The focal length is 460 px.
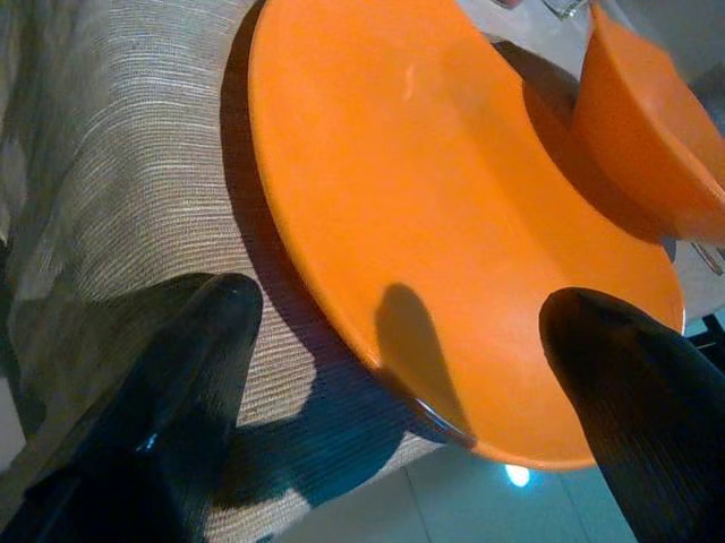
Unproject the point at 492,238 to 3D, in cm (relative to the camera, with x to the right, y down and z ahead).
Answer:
(4.9, -1.4, 18.1)

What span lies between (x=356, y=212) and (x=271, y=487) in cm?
7.6

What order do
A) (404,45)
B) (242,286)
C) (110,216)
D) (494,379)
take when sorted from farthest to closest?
(404,45)
(494,379)
(110,216)
(242,286)

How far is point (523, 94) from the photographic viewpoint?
0.252 metres

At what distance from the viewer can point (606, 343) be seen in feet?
0.264

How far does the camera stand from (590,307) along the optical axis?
0.289ft

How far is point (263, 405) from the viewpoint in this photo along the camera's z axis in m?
0.102

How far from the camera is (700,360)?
0.068 metres

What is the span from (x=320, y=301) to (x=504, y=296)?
8.4cm

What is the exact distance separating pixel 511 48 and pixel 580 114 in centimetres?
8.1

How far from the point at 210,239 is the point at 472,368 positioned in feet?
0.268

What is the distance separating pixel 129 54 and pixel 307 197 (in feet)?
0.224

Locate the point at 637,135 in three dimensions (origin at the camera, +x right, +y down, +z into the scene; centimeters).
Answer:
(13.0, -6.7, 22.0)

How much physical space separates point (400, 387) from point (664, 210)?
7.86 inches

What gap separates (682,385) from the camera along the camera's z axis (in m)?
0.064

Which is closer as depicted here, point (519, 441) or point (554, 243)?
point (519, 441)

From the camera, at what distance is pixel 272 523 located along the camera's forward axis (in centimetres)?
9.5

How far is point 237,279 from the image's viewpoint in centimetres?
9.4

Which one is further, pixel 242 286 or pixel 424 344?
pixel 424 344

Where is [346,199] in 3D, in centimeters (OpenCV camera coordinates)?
(-0.6, -2.2, 13.6)

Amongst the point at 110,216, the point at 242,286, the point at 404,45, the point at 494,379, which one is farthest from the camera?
the point at 404,45

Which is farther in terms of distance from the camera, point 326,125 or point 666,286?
point 666,286

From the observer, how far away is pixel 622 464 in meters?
0.075
